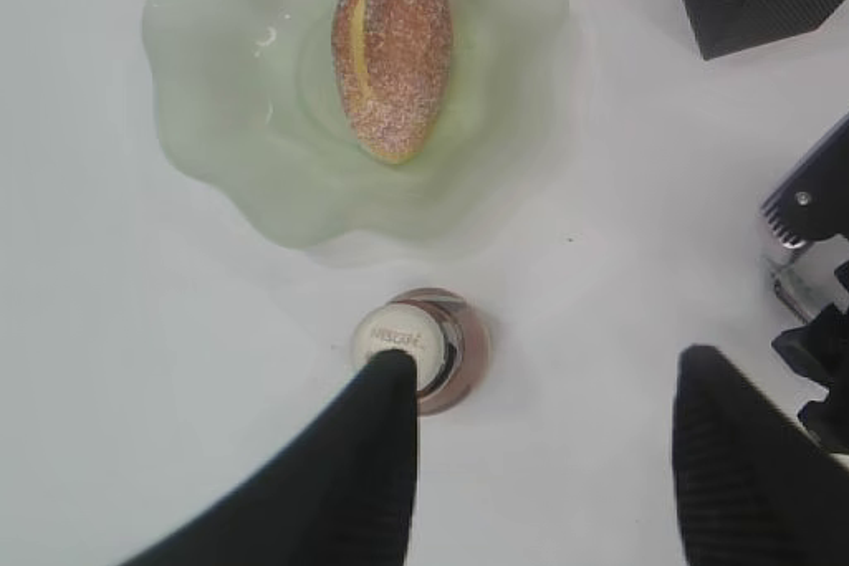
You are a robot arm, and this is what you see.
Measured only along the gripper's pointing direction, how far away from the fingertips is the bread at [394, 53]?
approximately 31 cm
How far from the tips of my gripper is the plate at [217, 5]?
approximately 39 cm
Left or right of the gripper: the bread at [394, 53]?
left
